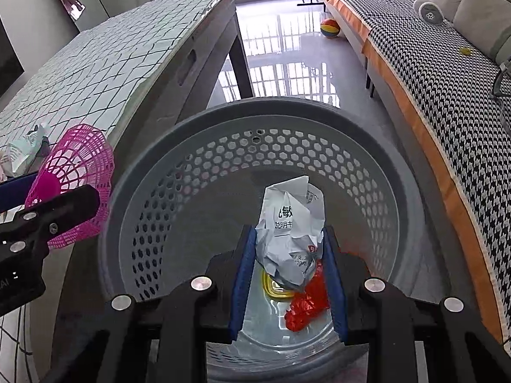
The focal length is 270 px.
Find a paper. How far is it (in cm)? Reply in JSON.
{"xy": [291, 217], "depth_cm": 11.6}
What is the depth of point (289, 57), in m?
1.841
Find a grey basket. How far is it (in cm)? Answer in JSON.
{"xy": [182, 205], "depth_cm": 29.4}
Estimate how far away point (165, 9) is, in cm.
58.9
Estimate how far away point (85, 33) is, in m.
0.772
